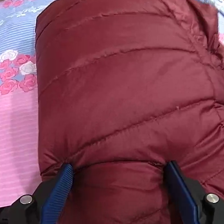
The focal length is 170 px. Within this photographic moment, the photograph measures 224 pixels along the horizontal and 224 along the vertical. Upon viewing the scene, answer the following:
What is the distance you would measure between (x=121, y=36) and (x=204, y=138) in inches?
4.47

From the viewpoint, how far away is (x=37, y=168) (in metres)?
0.16

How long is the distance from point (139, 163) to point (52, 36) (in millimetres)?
160

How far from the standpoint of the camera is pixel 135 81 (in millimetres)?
127

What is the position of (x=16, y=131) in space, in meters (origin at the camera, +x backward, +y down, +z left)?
(-0.180, 0.022, 0.113)

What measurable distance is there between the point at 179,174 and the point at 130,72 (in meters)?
0.08

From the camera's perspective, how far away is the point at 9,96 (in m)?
0.21

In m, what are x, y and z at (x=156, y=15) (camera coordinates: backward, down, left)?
(-0.171, -0.110, -0.050)

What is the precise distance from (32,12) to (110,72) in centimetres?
37.9

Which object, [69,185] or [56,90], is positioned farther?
[56,90]

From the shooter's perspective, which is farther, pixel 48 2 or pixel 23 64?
pixel 48 2

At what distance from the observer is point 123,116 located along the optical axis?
11.6 centimetres

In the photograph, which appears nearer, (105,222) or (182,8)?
(105,222)

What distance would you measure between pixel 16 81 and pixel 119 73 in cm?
18.1

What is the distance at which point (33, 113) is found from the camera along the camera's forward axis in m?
0.20

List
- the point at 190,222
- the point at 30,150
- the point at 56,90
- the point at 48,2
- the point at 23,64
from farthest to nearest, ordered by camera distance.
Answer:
the point at 48,2 → the point at 23,64 → the point at 30,150 → the point at 56,90 → the point at 190,222

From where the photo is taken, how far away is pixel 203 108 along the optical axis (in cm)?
12.6

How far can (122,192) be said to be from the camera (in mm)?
94

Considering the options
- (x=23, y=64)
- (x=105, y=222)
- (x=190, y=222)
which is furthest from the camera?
(x=23, y=64)

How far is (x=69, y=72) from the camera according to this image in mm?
138

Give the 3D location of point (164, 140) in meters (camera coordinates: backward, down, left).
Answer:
(-0.112, 0.019, -0.035)

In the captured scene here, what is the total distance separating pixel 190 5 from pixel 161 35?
122 mm

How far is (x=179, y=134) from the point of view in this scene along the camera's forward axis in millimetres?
114
